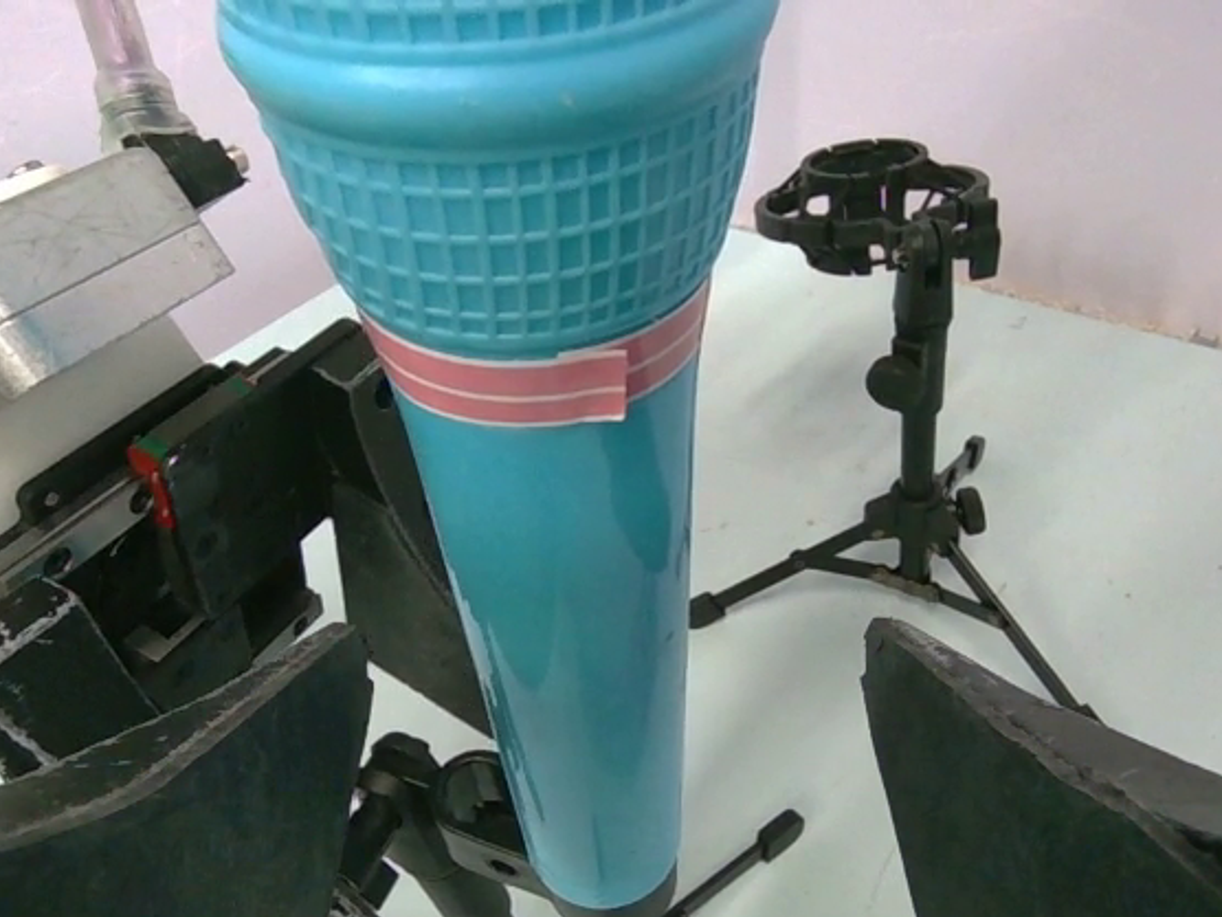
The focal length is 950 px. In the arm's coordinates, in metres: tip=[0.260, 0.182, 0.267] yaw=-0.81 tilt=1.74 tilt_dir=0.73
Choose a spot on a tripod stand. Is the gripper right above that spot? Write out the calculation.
Tripod stand: pixel (834, 210)
Going straight down, the gripper lands at: (650, 763)
Error right in the image ≈ 0.079 m
Error up in the image ≈ 0.283 m
Image right, in the arm's axes = (cos(yaw), sin(yaw)) = (cos(-0.81), sin(-0.81)) = (0.689, -0.724)
Image up, in the arm's axes = (-sin(yaw), cos(yaw)) = (0.724, 0.689)
Move = error right · image right + error up · image up = 0.079 · (0.689, -0.724) + 0.283 · (0.724, 0.689) = (0.259, 0.138) m
New position = tip + move = (0.260, 0.182) + (0.259, 0.138) = (0.519, 0.320) m
Distance to move = √(0.259² + 0.138²) = 0.293 m
Lined up (within 0.02 m)? 0.293 ≥ 0.02, so no
